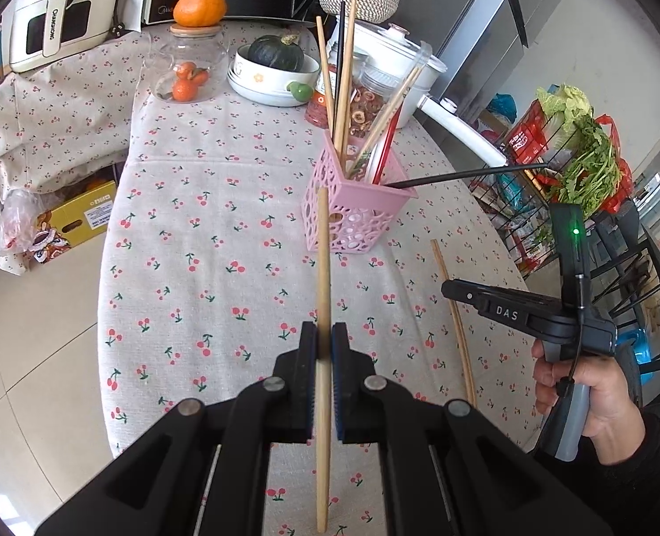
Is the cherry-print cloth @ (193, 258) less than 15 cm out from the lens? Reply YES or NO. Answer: NO
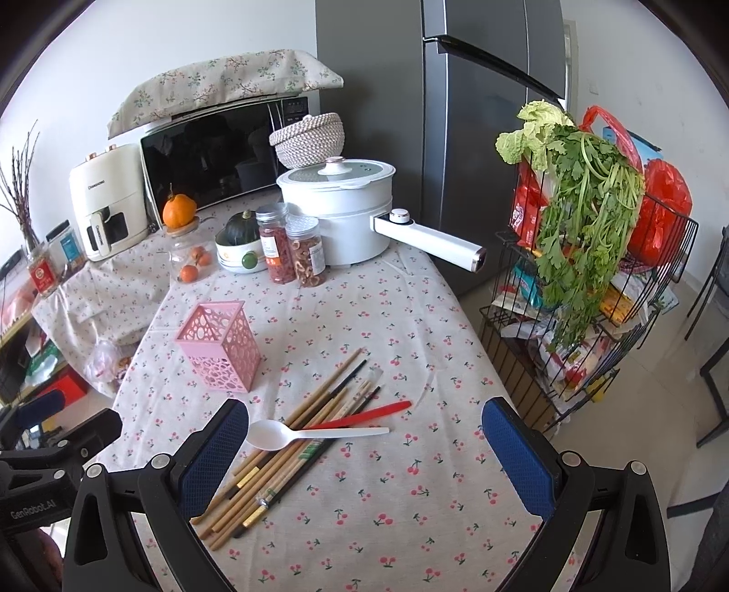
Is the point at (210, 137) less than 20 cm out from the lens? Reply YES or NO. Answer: NO
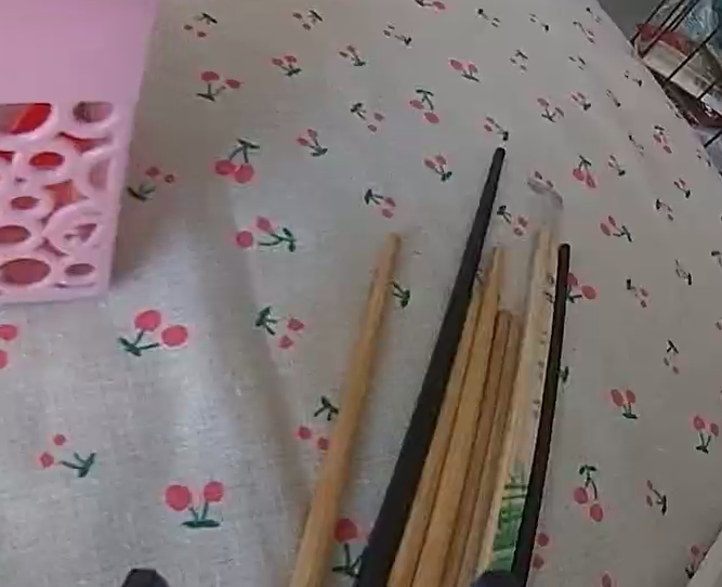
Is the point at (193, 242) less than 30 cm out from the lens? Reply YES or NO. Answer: YES
